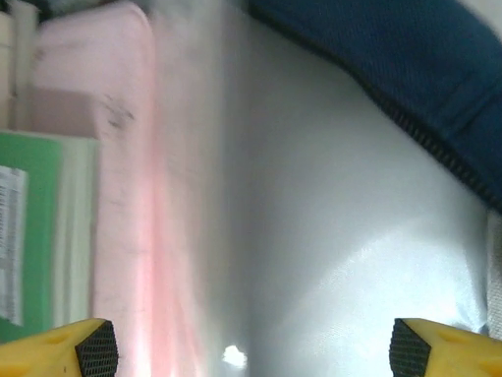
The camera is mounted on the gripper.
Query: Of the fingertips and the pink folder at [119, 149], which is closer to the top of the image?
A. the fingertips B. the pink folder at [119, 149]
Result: B. the pink folder at [119, 149]
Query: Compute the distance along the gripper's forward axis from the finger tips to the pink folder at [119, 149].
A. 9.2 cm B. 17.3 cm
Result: A. 9.2 cm
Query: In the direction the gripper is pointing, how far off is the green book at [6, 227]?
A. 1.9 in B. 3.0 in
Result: B. 3.0 in
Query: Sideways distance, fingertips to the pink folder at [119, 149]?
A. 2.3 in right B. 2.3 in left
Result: B. 2.3 in left
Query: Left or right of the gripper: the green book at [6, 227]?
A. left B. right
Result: A. left
